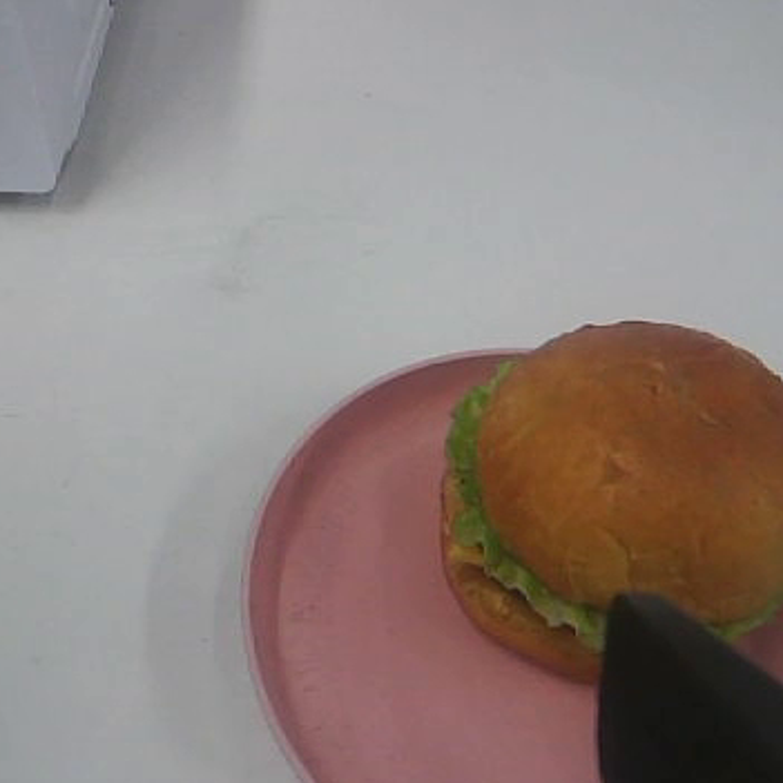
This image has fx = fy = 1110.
the burger at (634, 489) left/right from fingers: right 0.10m
jaw tips to the burger at (634, 489) forward along the gripper's axis: 0.18m
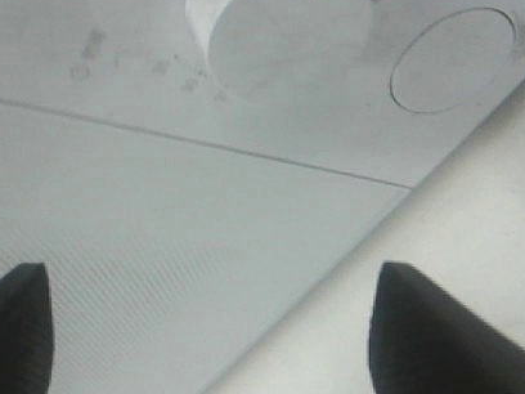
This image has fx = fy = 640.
the round button at (454, 58) left/right from fingers: right 0.07m
jaw tips to the dial at (277, 13) forward along the gripper's axis: 0.03m
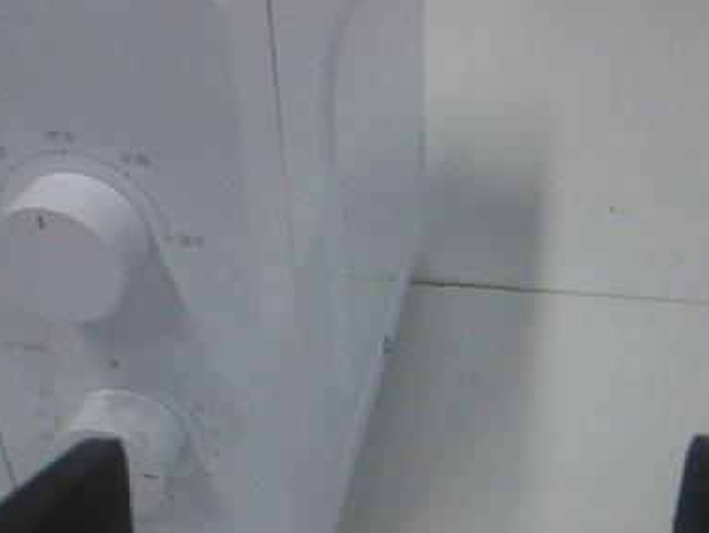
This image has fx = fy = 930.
the dials at (74, 244) left/right from fingers: left 0.08m
jaw tips to the dials at (74, 244) forward along the gripper's axis: 0.12m
